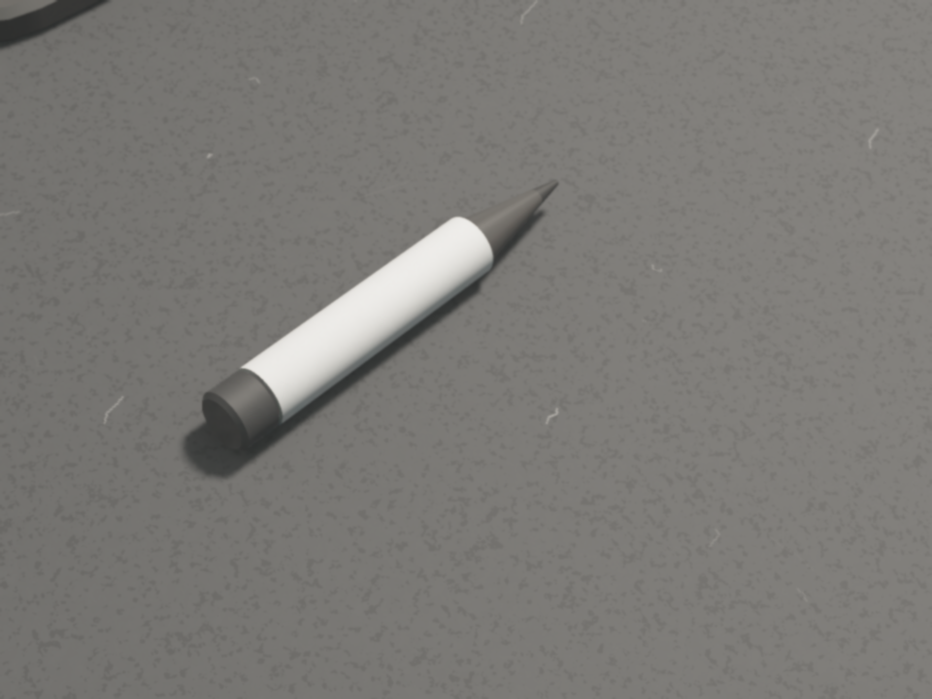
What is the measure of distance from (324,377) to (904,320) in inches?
5.02

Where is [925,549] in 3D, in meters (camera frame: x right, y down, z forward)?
(0.089, 0.039, 0.357)

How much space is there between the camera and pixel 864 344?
0.390m

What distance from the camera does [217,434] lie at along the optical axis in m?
0.358

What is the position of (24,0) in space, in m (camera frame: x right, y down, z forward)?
(-0.102, -0.080, 0.423)

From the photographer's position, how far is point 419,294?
1.225 feet

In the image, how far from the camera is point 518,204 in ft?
1.292

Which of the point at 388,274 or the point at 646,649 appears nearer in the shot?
the point at 646,649

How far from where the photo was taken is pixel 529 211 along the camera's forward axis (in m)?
0.395

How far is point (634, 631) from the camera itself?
13.37 inches

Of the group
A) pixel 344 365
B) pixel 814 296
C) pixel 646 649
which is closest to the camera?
pixel 646 649

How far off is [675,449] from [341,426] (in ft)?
0.220

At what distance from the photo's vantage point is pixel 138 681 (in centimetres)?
32.4

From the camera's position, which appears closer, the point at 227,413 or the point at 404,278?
the point at 227,413

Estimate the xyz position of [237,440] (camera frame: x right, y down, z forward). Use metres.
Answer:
(-0.044, 0.017, 0.352)

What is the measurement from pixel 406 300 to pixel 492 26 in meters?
0.103

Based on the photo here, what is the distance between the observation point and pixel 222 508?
1.146ft

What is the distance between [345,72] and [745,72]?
97mm

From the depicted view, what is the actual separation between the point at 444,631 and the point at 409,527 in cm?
2.4

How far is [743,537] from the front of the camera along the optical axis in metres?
0.355

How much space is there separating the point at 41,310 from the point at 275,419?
0.059 metres

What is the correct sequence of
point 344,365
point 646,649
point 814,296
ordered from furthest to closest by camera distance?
point 814,296 → point 344,365 → point 646,649
